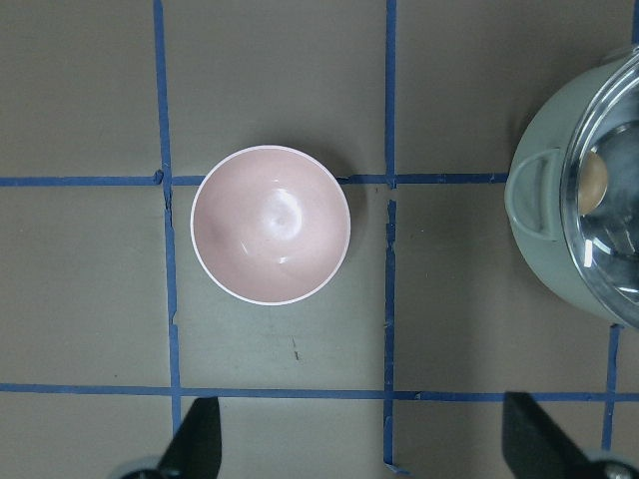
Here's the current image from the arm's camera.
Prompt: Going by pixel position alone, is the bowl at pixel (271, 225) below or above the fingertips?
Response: above

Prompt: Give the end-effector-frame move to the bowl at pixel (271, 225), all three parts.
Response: left 6.7 cm, then up 3.9 cm, then forward 33.5 cm

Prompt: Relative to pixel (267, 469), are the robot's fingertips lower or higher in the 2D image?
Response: higher

